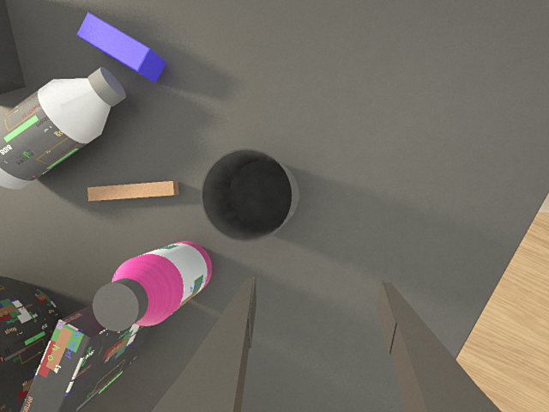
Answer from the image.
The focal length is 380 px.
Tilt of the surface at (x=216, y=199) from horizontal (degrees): 89°
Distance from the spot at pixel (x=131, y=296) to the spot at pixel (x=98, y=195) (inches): 6.1 in
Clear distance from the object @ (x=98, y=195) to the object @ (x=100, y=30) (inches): 3.6 in
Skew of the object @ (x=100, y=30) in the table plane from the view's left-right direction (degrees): 31°
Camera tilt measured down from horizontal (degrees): 83°
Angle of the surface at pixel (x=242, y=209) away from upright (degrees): 90°
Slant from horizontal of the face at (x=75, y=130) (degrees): 57°
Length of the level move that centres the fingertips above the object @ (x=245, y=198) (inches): 2.3 in
